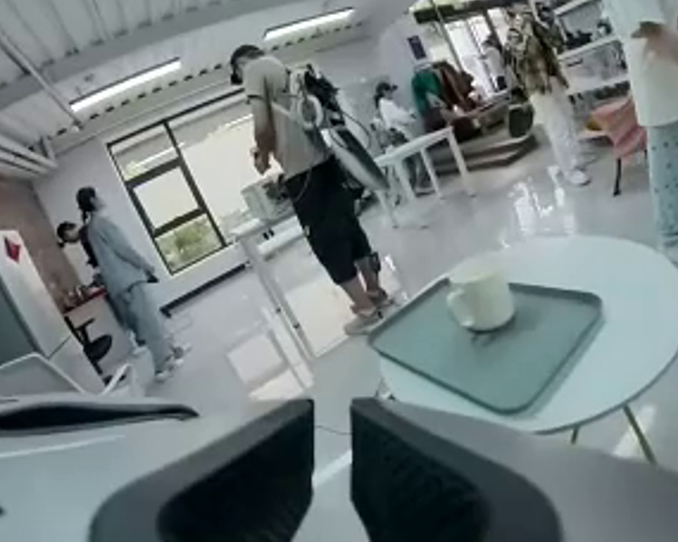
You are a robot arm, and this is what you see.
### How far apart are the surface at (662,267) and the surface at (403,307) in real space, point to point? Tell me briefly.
Estimated: 45 centimeters.

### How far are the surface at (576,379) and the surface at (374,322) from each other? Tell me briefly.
The distance is about 168 centimeters.

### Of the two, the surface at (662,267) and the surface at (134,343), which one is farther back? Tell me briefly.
The surface at (134,343) is more distant.

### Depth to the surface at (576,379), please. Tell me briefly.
38 centimeters from the camera.

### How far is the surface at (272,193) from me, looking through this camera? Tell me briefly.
Looks like 217 centimeters.

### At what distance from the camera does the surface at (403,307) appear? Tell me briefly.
70 centimeters from the camera.

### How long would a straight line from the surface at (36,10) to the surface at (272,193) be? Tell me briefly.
Somewhere around 220 centimeters.

